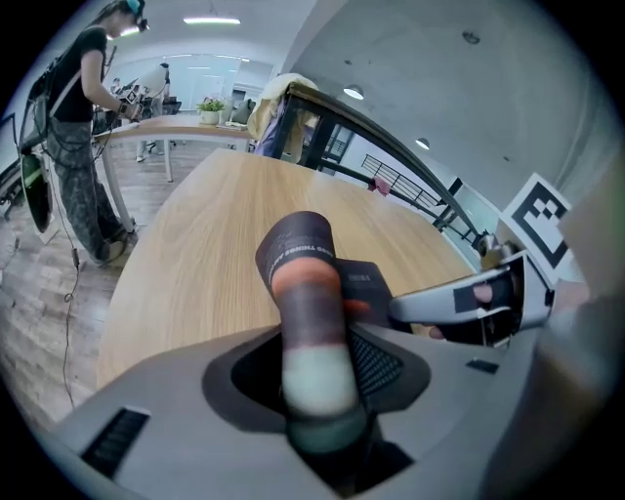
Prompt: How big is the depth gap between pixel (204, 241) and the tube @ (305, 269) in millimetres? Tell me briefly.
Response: Relative to the tube @ (305, 269), pixel (204, 241) is further back by 30 millimeters.

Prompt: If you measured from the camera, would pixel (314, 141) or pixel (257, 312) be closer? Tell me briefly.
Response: Measured from the camera, the closer of pixel (314, 141) and pixel (257, 312) is pixel (257, 312).

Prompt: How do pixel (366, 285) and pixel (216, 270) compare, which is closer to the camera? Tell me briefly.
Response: In the comparison between pixel (366, 285) and pixel (216, 270), the closer to the camera is pixel (216, 270).

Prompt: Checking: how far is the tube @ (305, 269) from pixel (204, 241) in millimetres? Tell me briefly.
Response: The segment joining the tube @ (305, 269) and pixel (204, 241) has a length of 110 millimeters.

